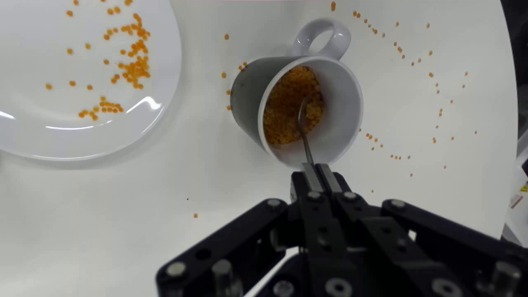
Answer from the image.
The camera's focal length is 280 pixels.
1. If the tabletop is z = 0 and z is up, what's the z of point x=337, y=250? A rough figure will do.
224 millimeters
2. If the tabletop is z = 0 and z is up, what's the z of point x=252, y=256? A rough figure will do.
202 millimeters
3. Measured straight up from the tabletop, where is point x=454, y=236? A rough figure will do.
225 millimeters
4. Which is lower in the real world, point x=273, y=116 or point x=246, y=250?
point x=273, y=116
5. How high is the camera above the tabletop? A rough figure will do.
283 millimeters
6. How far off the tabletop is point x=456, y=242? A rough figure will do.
227 millimeters
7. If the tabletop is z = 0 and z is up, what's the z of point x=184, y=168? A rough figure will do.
0 millimeters
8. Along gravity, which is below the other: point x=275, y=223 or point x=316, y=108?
point x=316, y=108
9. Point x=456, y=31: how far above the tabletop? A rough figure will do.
0 millimeters
